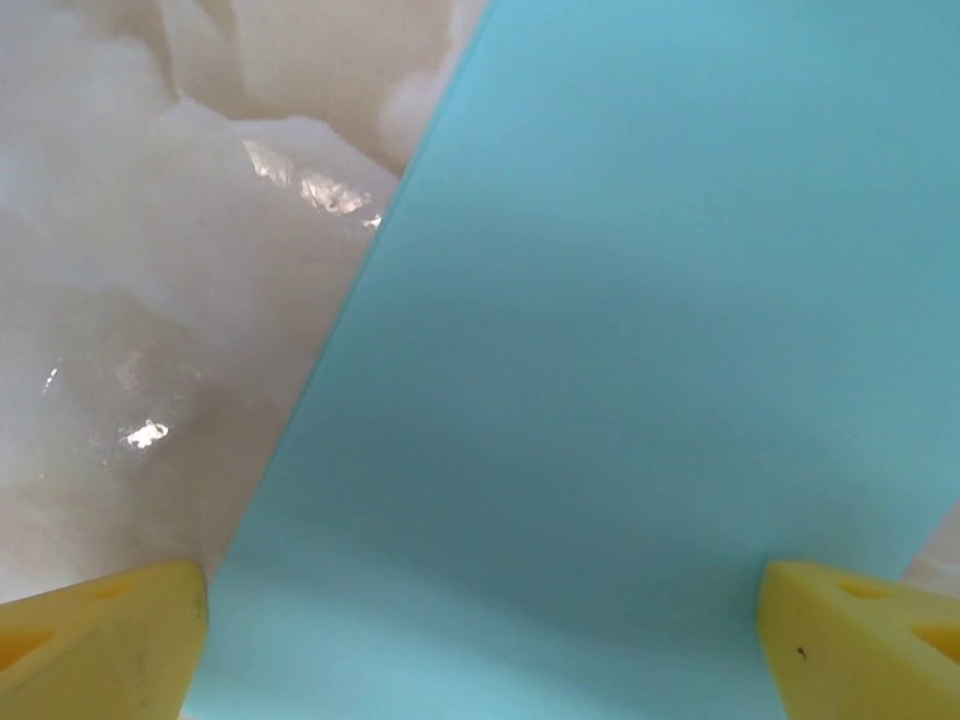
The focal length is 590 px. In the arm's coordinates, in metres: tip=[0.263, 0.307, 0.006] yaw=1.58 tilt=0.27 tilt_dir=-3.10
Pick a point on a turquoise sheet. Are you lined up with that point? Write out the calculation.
Turquoise sheet: at (641, 359)
Where the gripper would land: (484, 585)
Error right in the image ≈ 0.023 m
Error up in the image ≈ 0.037 m
Image right, in the arm's axes = (cos(yaw), sin(yaw)) = (cos(1.58), sin(1.58)) = (-0.009, 1.000)
Image up, in the arm's axes = (-sin(yaw), cos(yaw)) = (-1.000, -0.009)
Move = error right * image right + error up * image up = 0.023 * (-0.009, 1.000) + 0.037 * (-1.000, -0.009) = (-0.037, 0.023) m
Target = tip + move = (0.263, 0.307) + (-0.037, 0.023) = (0.226, 0.330) m
Length of the move = sqrt((-0.037)^2 + 0.023^2) = 0.044 m
Lined up (within 0.02 m)? 0.044 >= 0.02, so no
